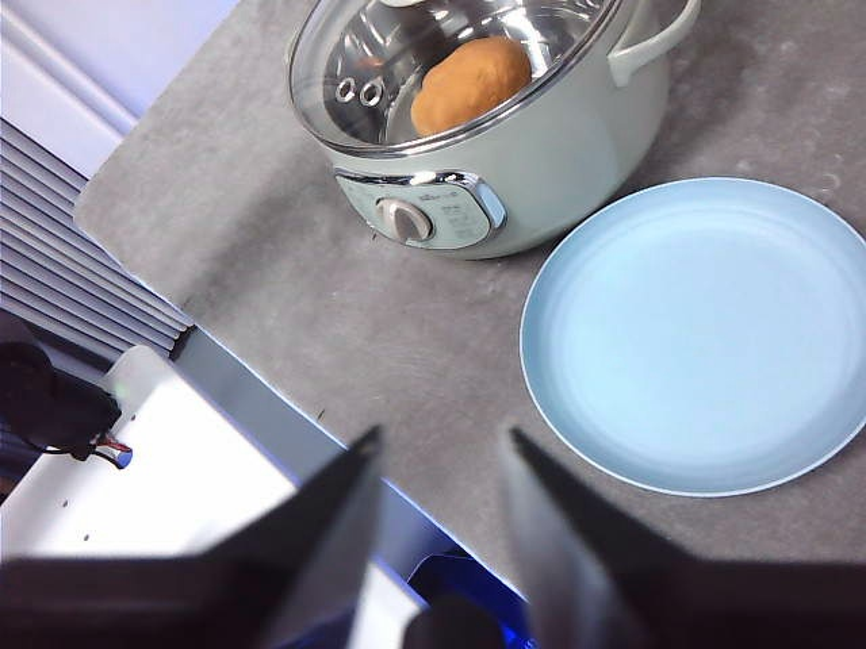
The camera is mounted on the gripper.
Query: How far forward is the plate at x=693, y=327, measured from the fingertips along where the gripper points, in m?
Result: Around 0.23 m to go.
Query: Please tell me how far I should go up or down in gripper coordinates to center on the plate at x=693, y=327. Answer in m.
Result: You'd move 0.06 m down.
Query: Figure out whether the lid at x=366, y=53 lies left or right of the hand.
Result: The lid at x=366, y=53? left.
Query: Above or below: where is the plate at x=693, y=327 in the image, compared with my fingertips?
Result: The plate at x=693, y=327 appears above the fingertips in the image.
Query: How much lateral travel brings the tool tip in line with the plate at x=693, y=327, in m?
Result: Just about 0.15 m right.
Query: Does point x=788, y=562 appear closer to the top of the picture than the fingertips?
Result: No.
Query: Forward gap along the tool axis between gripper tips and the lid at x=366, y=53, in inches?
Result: 16 in.
